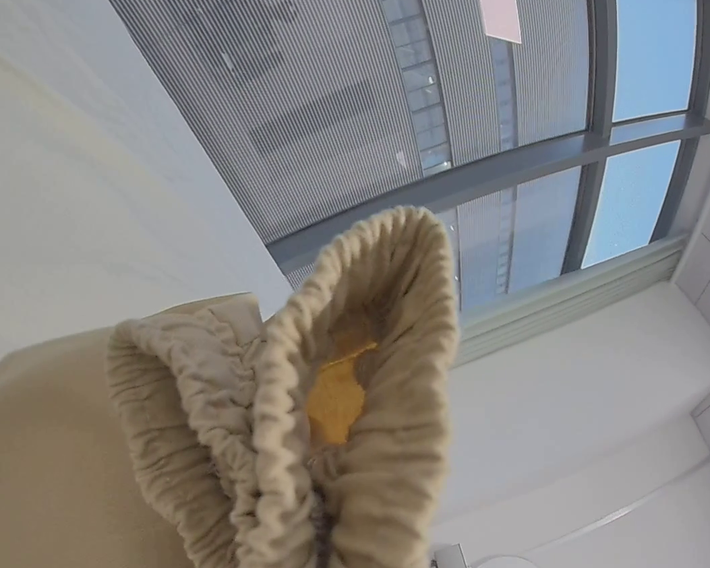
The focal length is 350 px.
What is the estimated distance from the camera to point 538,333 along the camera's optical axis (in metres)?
2.084

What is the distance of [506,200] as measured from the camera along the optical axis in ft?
5.298

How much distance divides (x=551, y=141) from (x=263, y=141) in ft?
4.140

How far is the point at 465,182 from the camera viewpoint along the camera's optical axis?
146.3 centimetres

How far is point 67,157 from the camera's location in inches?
12.29

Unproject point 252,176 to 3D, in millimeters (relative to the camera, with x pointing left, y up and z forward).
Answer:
(370, 417, 1290)

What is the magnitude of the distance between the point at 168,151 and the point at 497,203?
1.403 meters

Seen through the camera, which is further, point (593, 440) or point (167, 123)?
point (593, 440)

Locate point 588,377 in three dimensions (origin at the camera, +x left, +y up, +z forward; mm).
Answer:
(-1419, -481, 1882)

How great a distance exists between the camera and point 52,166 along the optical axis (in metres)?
0.283

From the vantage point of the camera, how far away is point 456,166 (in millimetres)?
1530

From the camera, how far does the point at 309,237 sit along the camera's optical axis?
146.3 centimetres

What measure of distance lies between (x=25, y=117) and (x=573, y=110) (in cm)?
190.4

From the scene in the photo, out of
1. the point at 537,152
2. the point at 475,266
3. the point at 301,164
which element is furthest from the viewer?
the point at 475,266

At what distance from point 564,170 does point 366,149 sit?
0.900 m

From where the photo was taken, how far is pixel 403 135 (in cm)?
136.9

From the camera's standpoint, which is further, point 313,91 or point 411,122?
point 411,122

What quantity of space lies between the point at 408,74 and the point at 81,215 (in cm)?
122.4

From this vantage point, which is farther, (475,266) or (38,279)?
(475,266)

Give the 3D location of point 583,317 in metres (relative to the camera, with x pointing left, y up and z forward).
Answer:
(-1.496, -0.147, 2.130)

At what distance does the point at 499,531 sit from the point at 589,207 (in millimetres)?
1884

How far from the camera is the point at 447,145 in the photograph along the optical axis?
1.445m

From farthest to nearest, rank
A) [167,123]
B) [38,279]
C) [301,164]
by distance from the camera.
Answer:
[301,164], [167,123], [38,279]
